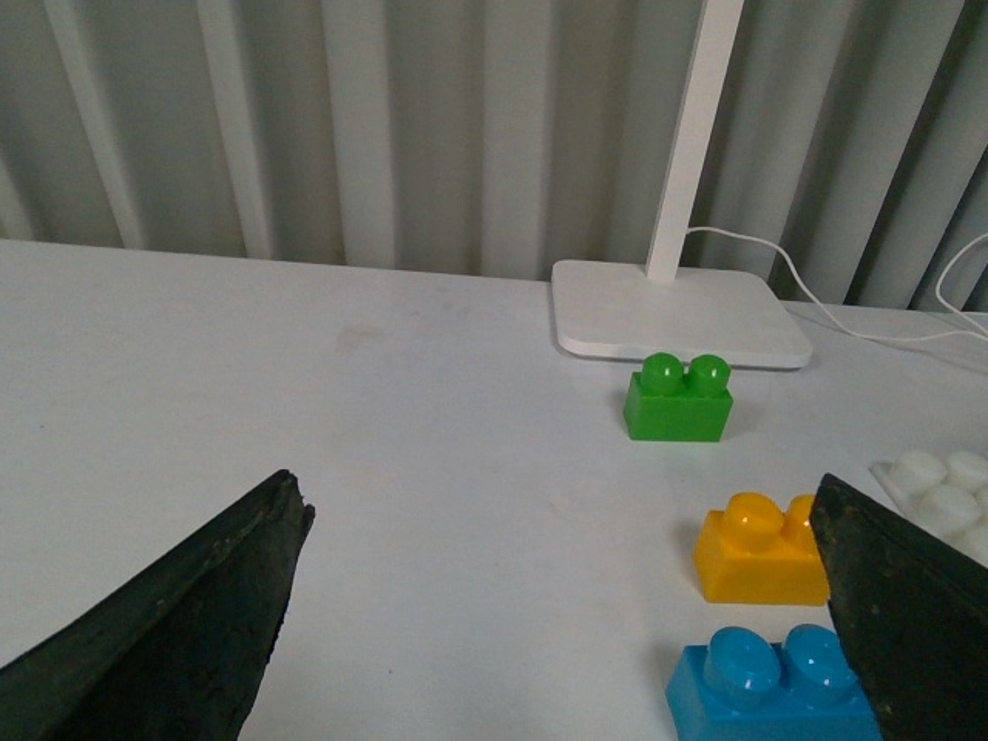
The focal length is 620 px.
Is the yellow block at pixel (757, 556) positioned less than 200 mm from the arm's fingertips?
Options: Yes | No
No
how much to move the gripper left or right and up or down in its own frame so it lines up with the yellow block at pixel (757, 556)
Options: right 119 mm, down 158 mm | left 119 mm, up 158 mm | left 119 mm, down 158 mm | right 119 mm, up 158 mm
right 119 mm, down 158 mm
